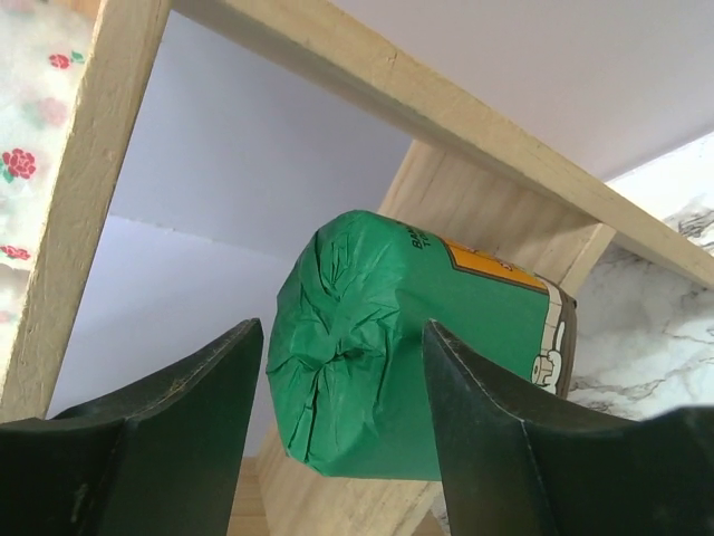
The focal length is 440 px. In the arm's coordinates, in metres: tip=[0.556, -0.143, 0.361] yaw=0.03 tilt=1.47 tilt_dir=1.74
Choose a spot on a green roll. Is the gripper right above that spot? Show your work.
Green roll: at (373, 276)
Where the gripper would land: (381, 339)
Gap right in the picture ≈ -0.001 m
Gap up in the picture ≈ 0.026 m
Picture right, in the arm's axes = (cos(yaw), sin(yaw)) = (cos(0.03), sin(0.03)) = (1.000, 0.030)
Picture up, in the arm's axes = (-sin(yaw), cos(yaw)) = (-0.030, 1.000)
Move = gap right · picture right + gap up · picture up = -0.001 · (1.000, 0.030) + 0.026 · (-0.030, 1.000) = (-0.002, 0.026) m
Target = tip + move = (0.556, -0.143) + (-0.002, 0.026) = (0.554, -0.117) m
Distance to move = √((-0.002)² + 0.026²) = 0.026 m
Lined up (within 0.02 m)? 0.026 ≥ 0.02, so no
